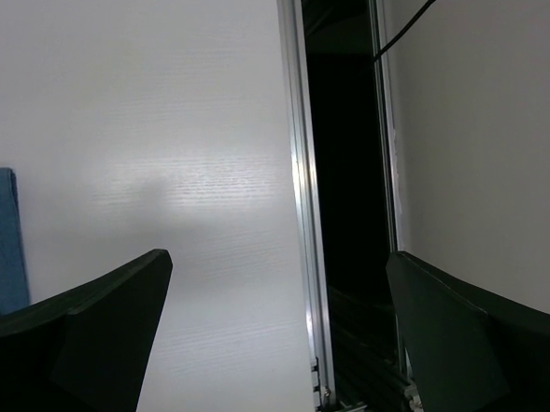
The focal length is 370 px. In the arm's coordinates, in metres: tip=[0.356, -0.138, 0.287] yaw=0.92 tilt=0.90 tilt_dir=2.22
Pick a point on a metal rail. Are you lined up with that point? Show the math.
Metal rail: pixel (302, 208)
Spot straight below the gripper: (197, 223)
Error right in the image ≈ 0.139 m
Error up in the image ≈ 0.015 m
Image right, in the arm's axes = (cos(yaw), sin(yaw)) = (cos(0.92), sin(0.92)) = (0.606, 0.796)
Image up, in the arm's axes = (-sin(yaw), cos(yaw)) = (-0.796, 0.606)
Move = error right * image right + error up * image up = 0.139 * (0.606, 0.796) + 0.015 * (-0.796, 0.606) = (0.072, 0.120) m
Target = tip + move = (0.356, -0.138) + (0.072, 0.120) = (0.428, -0.018) m
Distance to move = sqrt(0.072^2 + 0.120^2) = 0.140 m
Lined up (within 0.02 m)? 0.140 >= 0.02, so no
